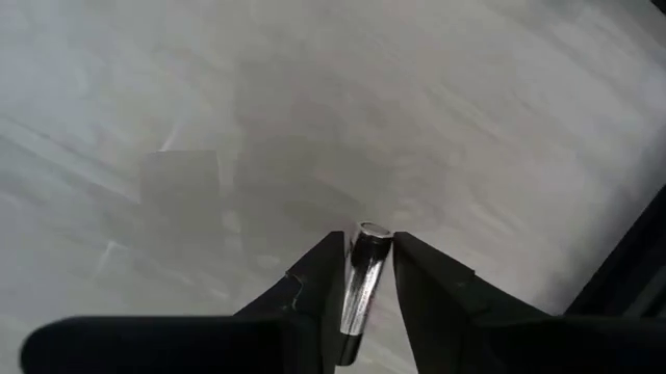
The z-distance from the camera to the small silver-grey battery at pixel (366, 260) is 0.110 m.
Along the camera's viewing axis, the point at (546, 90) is 0.124 m out.
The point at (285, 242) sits 0.122 m from the camera.
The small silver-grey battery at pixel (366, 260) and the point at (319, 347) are 0.051 m apart.
